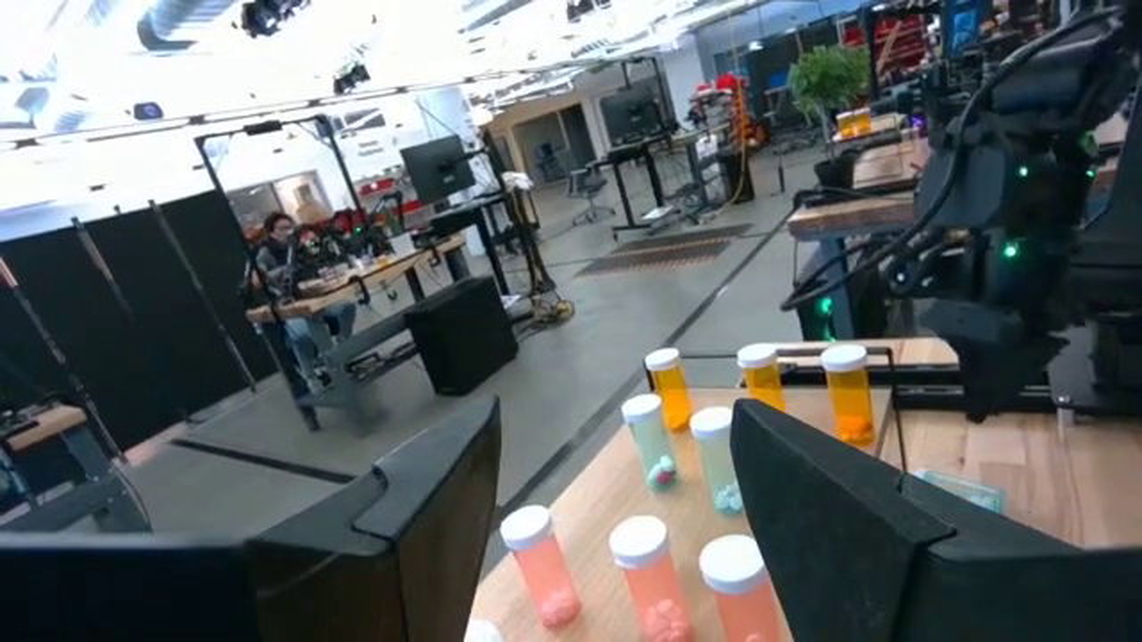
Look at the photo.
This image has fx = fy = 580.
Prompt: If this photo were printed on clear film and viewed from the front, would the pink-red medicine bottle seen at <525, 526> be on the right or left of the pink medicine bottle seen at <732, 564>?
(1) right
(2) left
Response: 2

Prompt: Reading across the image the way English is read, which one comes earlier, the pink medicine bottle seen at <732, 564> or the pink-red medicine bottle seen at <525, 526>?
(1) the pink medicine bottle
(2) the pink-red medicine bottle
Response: 2

